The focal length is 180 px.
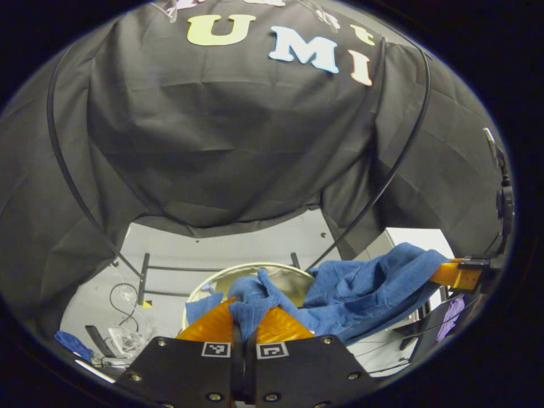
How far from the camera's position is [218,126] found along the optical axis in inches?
22.75

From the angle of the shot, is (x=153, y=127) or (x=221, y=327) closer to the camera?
(x=221, y=327)

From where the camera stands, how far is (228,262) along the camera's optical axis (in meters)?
0.88

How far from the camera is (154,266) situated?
2.348ft

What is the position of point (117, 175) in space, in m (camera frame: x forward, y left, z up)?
(0.608, 0.713, 0.161)

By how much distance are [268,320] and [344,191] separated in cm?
89.5

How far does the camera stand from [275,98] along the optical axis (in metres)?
0.54

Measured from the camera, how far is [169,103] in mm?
469

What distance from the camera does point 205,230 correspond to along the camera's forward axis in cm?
93.6

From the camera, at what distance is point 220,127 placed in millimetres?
582

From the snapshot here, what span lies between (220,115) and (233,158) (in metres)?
0.20

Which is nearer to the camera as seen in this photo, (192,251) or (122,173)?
(122,173)

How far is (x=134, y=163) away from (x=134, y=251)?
52.5cm

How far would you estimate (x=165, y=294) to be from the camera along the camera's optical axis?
653mm

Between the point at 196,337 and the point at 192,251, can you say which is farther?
the point at 192,251

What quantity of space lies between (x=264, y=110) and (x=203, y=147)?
280 mm

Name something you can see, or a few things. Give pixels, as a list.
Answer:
- laundry hamper (217,277)
- blue garment (365,289)

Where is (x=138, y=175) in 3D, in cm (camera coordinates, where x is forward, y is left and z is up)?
(64.6, 59.7, 15.4)
